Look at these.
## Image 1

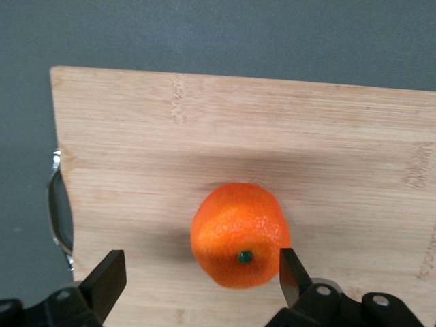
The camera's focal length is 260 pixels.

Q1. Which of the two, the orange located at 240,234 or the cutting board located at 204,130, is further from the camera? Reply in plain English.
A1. Of the two, the orange located at 240,234 and the cutting board located at 204,130, the farther is the cutting board.

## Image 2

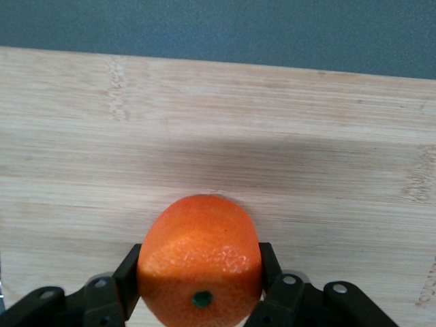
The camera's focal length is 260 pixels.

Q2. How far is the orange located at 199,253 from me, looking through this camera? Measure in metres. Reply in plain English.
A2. Seen from the camera, the orange located at 199,253 lies at a depth of 0.119 m.

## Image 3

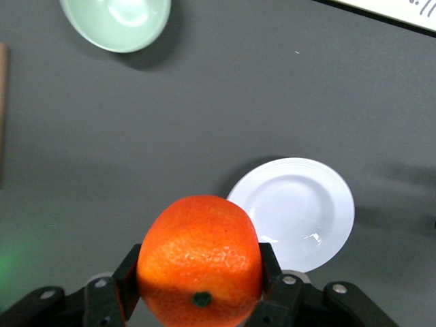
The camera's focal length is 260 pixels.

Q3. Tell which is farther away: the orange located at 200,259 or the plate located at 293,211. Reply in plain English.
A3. Between the orange located at 200,259 and the plate located at 293,211, the one lying at greater depth is the plate.

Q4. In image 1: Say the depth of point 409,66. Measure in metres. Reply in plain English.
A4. The estimated depth of point 409,66 from the camera is 0.191 m.

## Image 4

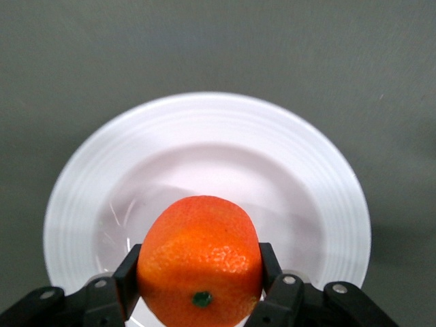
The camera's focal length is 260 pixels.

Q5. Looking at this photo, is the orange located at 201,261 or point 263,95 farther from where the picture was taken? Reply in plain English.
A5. Given the orange located at 201,261 and point 263,95, the farther one from the lens is point 263,95.

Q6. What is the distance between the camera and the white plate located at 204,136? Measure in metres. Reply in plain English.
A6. Relative to the camera, the white plate located at 204,136 sits at a depth of 0.171 m.

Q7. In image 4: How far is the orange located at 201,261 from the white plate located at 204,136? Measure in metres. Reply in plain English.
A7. The segment joining the orange located at 201,261 and the white plate located at 204,136 has a length of 0.080 m.

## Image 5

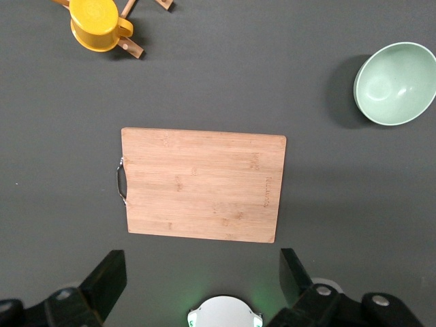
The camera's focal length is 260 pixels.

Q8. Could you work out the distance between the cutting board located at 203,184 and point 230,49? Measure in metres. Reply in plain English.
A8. Taking depth into account, the cutting board located at 203,184 and point 230,49 are 0.272 m apart.

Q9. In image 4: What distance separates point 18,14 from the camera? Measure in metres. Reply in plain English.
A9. Seen from the camera, point 18,14 lies at a depth of 0.174 m.

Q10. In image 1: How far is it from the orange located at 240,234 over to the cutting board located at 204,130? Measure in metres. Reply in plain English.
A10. The real-world distance between the orange located at 240,234 and the cutting board located at 204,130 is approximately 0.080 m.

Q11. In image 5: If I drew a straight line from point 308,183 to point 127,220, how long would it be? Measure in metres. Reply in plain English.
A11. The straight-line distance between point 308,183 and point 127,220 is 0.412 m.

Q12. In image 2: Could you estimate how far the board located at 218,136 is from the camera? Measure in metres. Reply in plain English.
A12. The distance between the lens and the board located at 218,136 is 0.153 m.

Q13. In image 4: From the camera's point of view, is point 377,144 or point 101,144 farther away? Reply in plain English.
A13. Of the two, point 101,144 and point 377,144, the farther is point 377,144.

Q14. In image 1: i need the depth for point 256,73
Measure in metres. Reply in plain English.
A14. The depth of point 256,73 is 0.194 m.

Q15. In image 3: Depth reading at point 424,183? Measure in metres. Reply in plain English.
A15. Point 424,183 sits 0.463 m from the camera.

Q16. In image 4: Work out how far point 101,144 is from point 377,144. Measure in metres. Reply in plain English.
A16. Measured in 3D, the distance from point 101,144 to point 377,144 is 0.196 m.

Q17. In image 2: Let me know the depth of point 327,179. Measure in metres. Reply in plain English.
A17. The range from the camera to point 327,179 is 0.161 m.

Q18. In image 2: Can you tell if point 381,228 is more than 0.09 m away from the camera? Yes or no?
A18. yes

